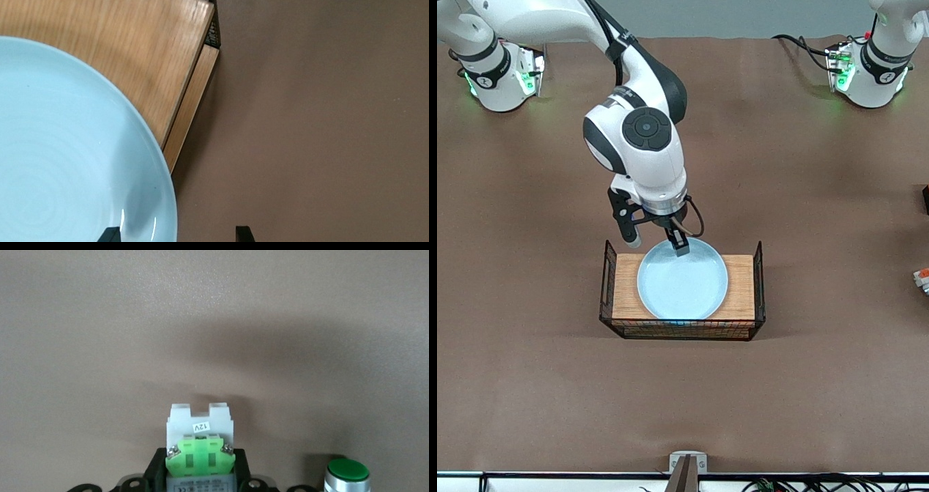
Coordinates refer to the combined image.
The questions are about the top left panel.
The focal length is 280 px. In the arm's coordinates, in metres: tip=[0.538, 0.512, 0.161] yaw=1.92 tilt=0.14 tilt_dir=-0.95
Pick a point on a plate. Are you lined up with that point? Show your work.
Plate: pixel (48, 177)
Where the gripper would land: (177, 237)
Gap right in the image ≈ -0.079 m
Gap up in the image ≈ 0.033 m
Image right, in the arm's axes = (cos(yaw), sin(yaw)) = (cos(1.92), sin(1.92)) = (-0.342, 0.940)
Image up, in the arm's axes = (-sin(yaw), cos(yaw)) = (-0.940, -0.342)
Move = gap right × image right + gap up × image up = -0.079 × (-0.342, 0.940) + 0.033 × (-0.940, -0.342) = (-0.004, -0.086) m
New position = tip + move = (0.538, 0.512) + (-0.004, -0.086) = (0.534, 0.426) m
Distance to move = √((-0.004)² + (-0.086)²) = 0.086 m
Lined up (within 0.02 m)? 0.086 ≥ 0.02, so no
